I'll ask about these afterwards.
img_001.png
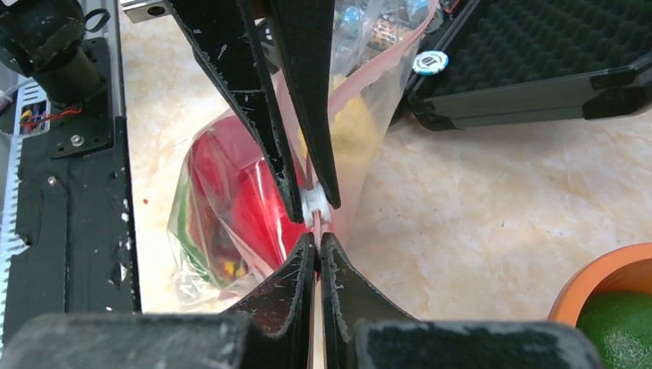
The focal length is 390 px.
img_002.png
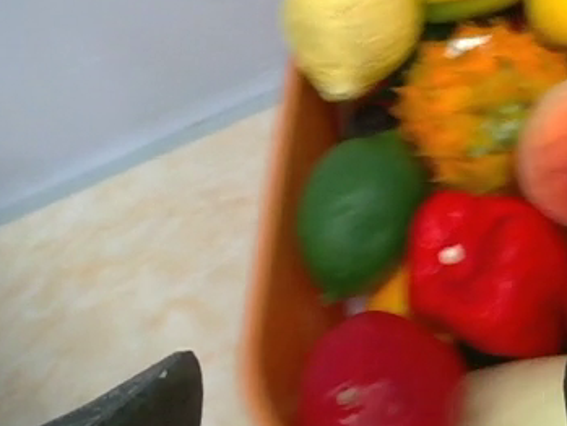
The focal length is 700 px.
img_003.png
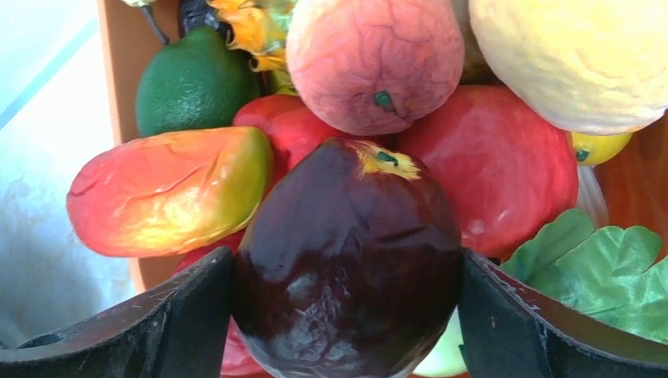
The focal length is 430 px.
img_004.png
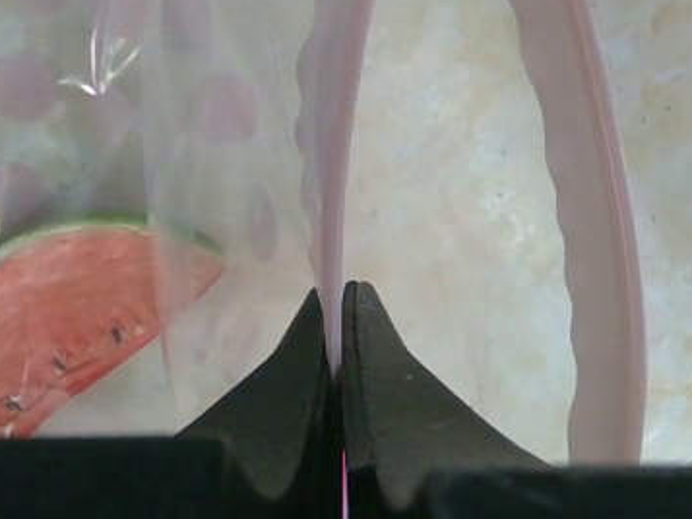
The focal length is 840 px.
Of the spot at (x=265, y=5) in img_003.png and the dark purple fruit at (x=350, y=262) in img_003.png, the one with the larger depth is the spot at (x=265, y=5) in img_003.png.
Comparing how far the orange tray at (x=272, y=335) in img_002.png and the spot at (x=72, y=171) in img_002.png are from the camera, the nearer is the orange tray at (x=272, y=335) in img_002.png.
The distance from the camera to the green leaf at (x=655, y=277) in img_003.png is 13.9 cm.
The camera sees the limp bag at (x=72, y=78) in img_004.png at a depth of 31.3 cm.
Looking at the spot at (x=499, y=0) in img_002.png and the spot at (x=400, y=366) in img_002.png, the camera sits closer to the spot at (x=400, y=366) in img_002.png.
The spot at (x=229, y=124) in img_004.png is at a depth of 32.6 cm.
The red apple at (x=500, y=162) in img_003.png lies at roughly 15.7 cm from the camera.
